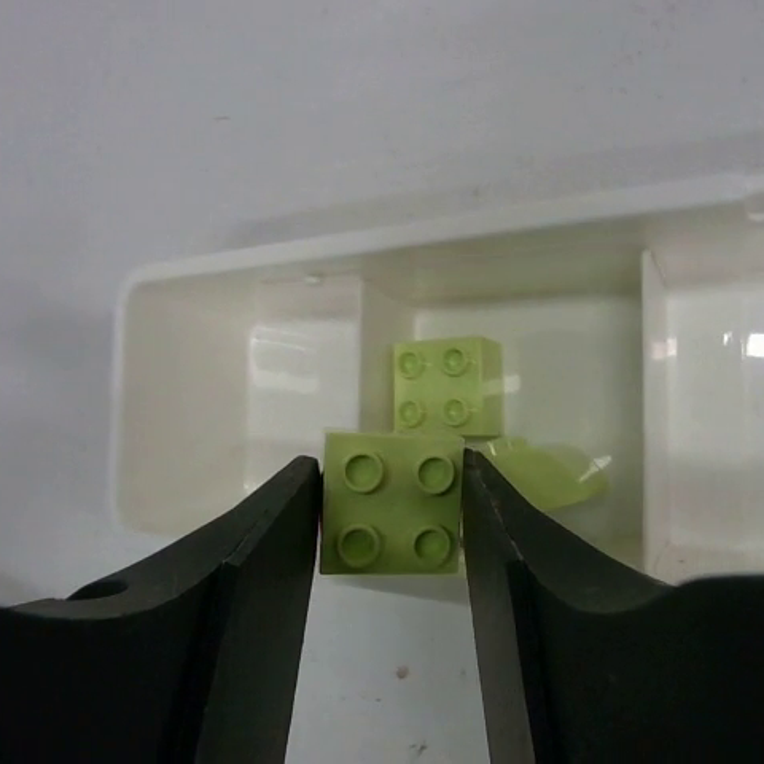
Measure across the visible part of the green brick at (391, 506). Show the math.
True size: about 3.1 cm
Edge pixels: (389, 574), (394, 434)
Size in pixels = sqrt((394 - 389)^2 + (574 - 434)^2) = 140 px
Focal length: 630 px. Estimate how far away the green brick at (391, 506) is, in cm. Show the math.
Depth = focal length * true size / size in pixels = 630 * 3.1 / 140 = 13.9 cm
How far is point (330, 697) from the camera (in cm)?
24.4
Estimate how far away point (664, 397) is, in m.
0.179
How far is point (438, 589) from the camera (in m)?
0.224
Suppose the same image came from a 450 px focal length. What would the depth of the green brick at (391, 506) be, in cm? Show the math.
Depth = focal length * true size / size in pixels = 450 * 3.1 / 140 = 10.0 cm
